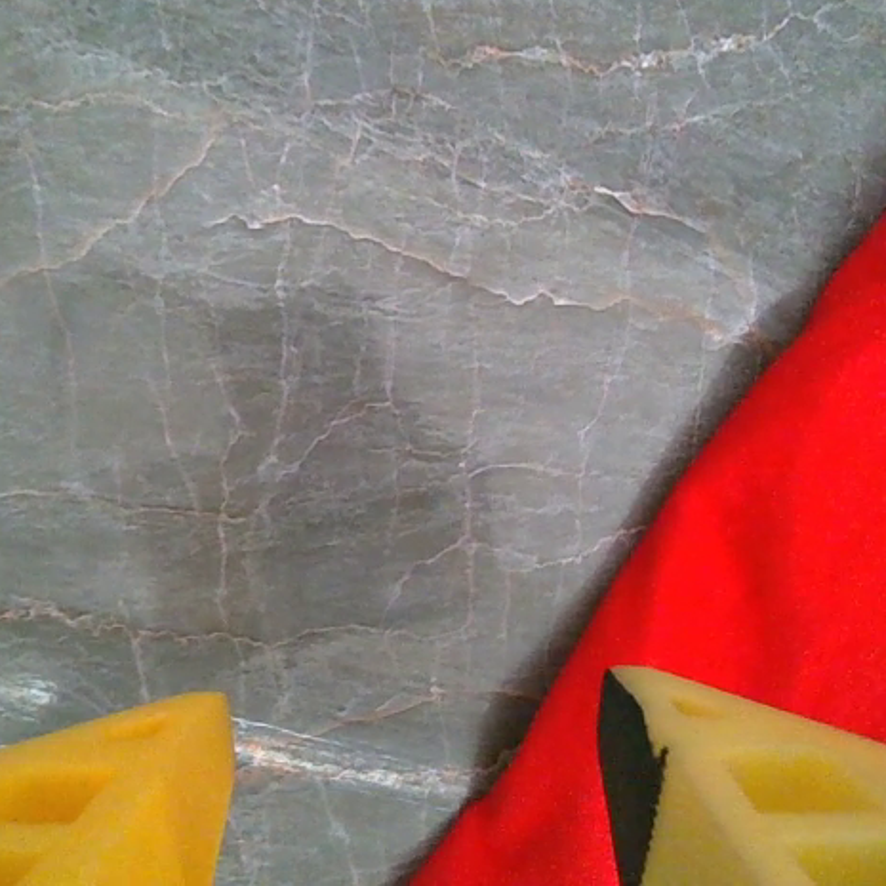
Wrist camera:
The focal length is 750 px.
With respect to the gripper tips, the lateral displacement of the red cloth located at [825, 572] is 8.0 cm to the right.
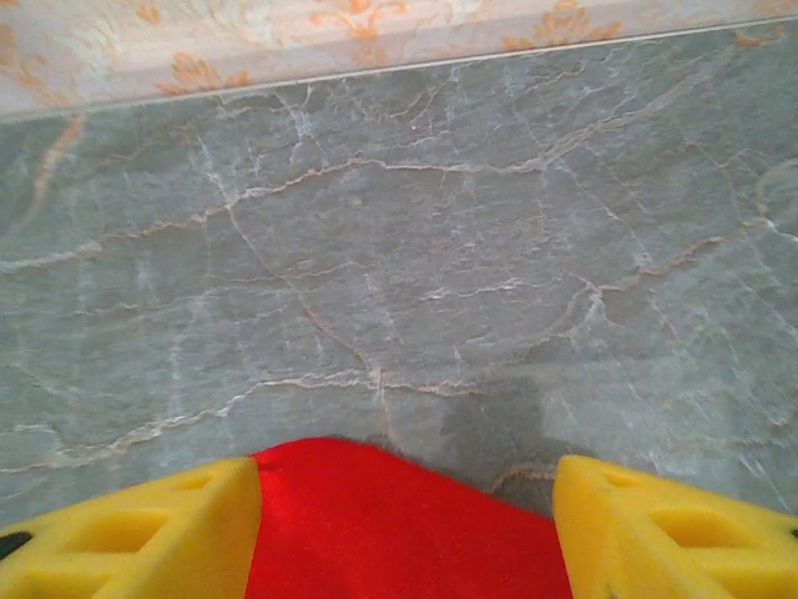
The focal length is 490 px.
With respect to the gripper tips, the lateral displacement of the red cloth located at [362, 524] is 1.2 cm to the left.
